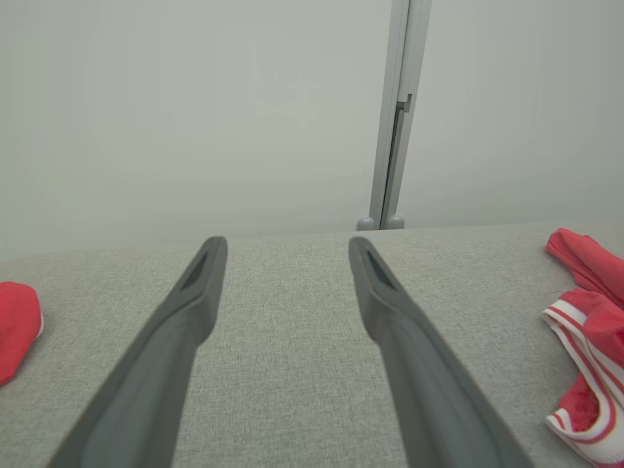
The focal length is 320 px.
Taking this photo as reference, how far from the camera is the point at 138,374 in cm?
5.8

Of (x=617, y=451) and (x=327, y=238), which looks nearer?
(x=617, y=451)

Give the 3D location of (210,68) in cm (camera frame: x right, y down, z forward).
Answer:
(-17.9, -29.1, 53.8)

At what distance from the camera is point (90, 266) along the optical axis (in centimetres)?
35.2

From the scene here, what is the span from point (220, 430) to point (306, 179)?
0.53 meters

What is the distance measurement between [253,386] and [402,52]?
59.4 centimetres

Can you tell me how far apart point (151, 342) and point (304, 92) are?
58.5 cm

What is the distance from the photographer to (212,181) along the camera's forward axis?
63.6 cm

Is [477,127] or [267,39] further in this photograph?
[477,127]

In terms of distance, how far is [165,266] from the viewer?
13.66 inches

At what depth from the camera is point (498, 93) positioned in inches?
24.41

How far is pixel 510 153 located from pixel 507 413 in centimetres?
63.8

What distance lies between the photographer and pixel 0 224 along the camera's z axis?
0.63 m

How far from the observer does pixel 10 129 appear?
0.54 meters

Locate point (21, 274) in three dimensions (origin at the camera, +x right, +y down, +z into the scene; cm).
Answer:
(-33.9, 4.8, 34.5)

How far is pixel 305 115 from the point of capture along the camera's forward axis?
596 millimetres

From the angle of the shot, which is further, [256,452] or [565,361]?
[565,361]
